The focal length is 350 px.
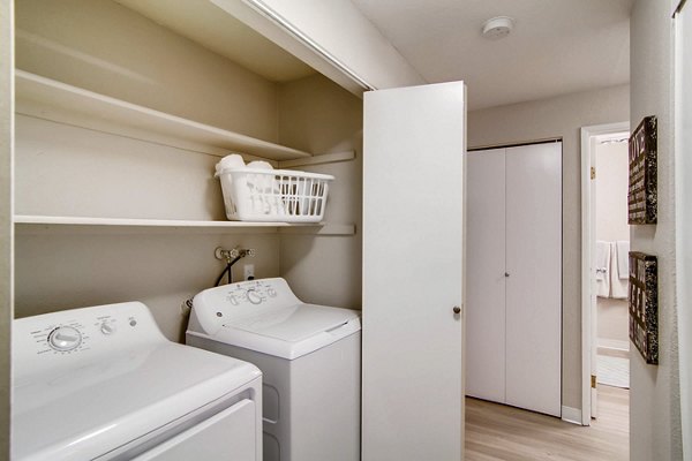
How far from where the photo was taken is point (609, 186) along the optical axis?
396cm

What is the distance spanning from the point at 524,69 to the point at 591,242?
1.29m

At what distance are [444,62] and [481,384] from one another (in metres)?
2.44

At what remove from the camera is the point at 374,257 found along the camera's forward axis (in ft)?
5.91

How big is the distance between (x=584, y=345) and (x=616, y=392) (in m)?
0.97

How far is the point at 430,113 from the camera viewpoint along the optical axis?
166cm

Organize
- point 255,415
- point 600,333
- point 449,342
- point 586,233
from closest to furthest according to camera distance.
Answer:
point 255,415
point 449,342
point 586,233
point 600,333

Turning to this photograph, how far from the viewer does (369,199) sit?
1.81 metres

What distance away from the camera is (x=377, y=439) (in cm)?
178

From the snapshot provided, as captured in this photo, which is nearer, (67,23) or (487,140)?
(67,23)

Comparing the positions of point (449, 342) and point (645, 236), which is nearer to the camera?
point (645, 236)

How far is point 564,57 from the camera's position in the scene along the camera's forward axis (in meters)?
1.99

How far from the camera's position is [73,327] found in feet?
4.10

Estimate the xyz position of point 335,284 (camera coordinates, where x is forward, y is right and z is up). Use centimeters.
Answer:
(225, -7, -34)

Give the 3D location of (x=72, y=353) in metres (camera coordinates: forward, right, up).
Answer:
(1.20, -0.94, -0.42)

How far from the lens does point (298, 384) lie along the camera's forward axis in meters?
1.40

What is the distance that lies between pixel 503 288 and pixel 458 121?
1702 millimetres

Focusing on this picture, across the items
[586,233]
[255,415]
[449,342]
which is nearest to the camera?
[255,415]

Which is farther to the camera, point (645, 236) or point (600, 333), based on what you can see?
point (600, 333)

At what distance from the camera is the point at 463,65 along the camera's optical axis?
6.95ft

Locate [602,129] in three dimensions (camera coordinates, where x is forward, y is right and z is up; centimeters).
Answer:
(241, 176, 69)

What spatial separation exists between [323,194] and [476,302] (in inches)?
66.2

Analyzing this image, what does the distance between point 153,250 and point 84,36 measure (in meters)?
0.93
